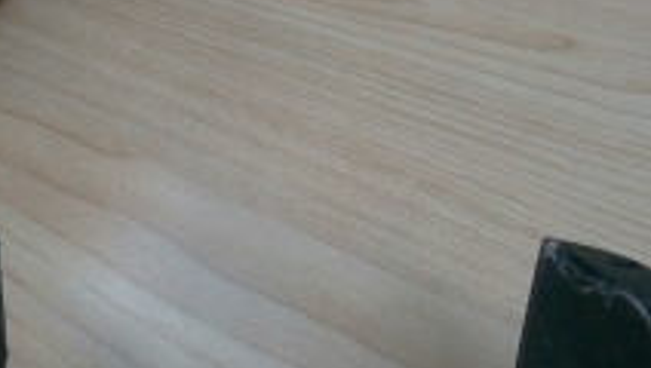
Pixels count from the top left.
deeper object, point column 191, row 182 vs point column 557, row 93	point column 557, row 93
3D distance between point column 422, row 69 and point column 191, row 182	73 millimetres
Euclidean distance point column 422, row 274 to point column 354, row 256	15 millimetres
distance from point column 16, row 222 to point column 557, row 93	143 millimetres
point column 422, row 69 observed depth	195 millimetres
distance from camera to point column 354, row 256	154 millimetres
sensor-to-point column 422, row 274 distance	153 millimetres
camera depth of point column 16, row 222	150 millimetres
